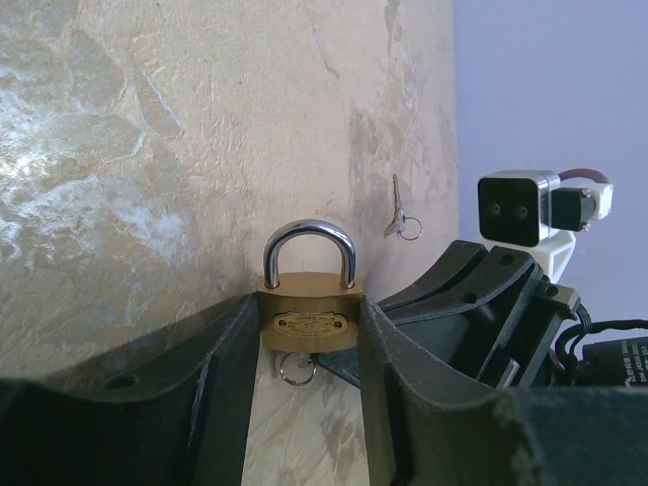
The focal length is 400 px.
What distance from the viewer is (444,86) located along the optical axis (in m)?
0.50

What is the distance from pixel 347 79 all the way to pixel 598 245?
51.0 cm

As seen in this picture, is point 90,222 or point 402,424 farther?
point 90,222

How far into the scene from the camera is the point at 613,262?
0.56m

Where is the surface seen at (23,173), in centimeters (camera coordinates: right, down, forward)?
(-6.6, -1.6, 8.4)

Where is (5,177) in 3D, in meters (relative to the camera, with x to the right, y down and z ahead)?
(-0.068, -0.014, 0.081)

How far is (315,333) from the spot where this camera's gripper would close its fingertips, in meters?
0.01

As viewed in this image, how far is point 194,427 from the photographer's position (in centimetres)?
7.1

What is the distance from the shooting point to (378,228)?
0.917 ft

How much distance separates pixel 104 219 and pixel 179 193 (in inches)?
1.03

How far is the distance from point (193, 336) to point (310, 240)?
0.10 metres

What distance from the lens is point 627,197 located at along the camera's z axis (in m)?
0.54

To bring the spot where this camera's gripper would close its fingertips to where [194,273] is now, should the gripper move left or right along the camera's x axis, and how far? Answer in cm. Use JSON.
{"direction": "left", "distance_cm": 3.6}

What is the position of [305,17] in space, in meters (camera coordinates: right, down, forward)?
(-0.012, -0.111, 0.190)

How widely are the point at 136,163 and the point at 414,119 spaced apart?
0.31m

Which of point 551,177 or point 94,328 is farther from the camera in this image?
point 551,177

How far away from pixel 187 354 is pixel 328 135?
0.494 feet

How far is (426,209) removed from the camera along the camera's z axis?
1.344ft

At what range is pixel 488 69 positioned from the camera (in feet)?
1.92

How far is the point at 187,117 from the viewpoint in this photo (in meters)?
0.12

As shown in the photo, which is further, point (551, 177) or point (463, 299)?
point (551, 177)

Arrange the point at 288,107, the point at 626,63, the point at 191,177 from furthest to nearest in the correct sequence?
the point at 626,63 → the point at 288,107 → the point at 191,177

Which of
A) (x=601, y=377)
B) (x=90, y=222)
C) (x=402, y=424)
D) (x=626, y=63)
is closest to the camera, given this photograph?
(x=402, y=424)

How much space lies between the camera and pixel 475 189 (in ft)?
2.03

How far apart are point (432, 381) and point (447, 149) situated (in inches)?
18.62

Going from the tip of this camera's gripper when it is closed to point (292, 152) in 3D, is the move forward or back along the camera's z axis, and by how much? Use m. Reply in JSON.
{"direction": "forward", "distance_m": 0.031}

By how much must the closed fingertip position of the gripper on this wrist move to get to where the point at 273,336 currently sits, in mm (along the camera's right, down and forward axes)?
(-12, 8, -7)
